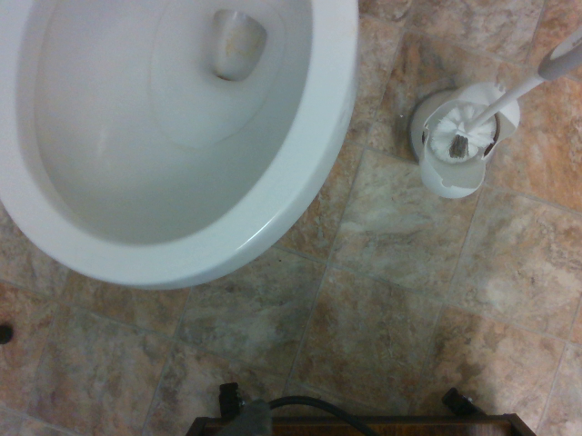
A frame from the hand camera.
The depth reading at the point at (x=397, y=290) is 88.6 centimetres.
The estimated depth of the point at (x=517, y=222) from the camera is 87.6 centimetres.
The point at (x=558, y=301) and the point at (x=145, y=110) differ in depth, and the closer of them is the point at (x=145, y=110).
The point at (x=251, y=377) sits 89.4 centimetres from the camera.
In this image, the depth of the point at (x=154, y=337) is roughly 90.1 centimetres.
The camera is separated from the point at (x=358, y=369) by 88.6 centimetres.
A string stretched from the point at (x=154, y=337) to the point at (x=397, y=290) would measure 40.2 centimetres.
